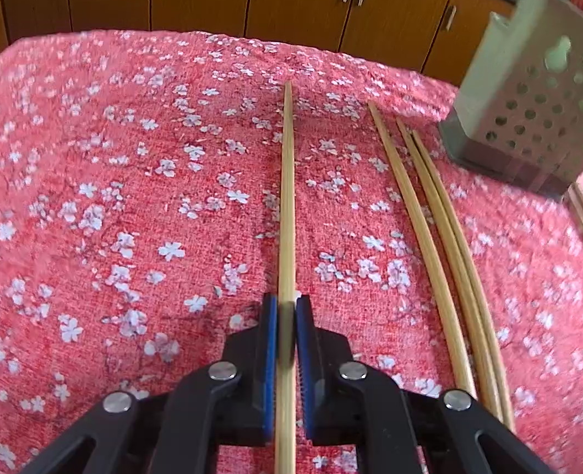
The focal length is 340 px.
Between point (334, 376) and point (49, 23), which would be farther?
point (49, 23)

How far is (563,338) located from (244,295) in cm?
18.3

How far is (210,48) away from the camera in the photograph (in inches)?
10.29

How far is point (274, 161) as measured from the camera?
0.603 feet

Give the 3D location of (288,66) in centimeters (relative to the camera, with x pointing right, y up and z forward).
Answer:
(-0.2, 14.2, 25.9)

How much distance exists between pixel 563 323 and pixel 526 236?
0.215ft

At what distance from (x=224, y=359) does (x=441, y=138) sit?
231mm

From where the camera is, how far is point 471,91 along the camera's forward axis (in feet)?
0.661

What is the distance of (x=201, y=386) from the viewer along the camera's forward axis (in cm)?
7.2

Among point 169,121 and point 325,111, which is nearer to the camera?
point 169,121

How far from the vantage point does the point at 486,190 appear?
21.3 cm

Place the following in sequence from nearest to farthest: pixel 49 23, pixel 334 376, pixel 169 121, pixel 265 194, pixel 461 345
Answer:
pixel 334 376 → pixel 461 345 → pixel 265 194 → pixel 169 121 → pixel 49 23

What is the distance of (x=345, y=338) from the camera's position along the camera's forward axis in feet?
0.320

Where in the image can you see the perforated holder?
(554, 106)

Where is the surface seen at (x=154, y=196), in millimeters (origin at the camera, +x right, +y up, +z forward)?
(-66, 19, 154)

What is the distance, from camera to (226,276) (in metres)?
0.137

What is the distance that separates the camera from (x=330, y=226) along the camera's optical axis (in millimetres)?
163
